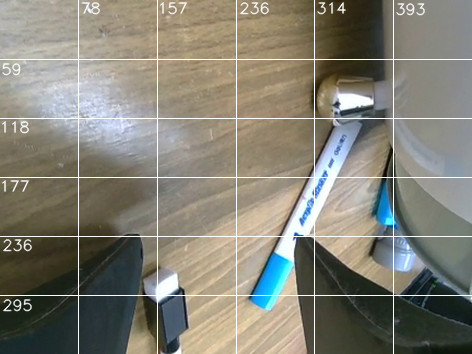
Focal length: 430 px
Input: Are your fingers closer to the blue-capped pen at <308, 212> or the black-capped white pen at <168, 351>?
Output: For the blue-capped pen at <308, 212> versus the black-capped white pen at <168, 351>, the item nearer the tool tip is the black-capped white pen.
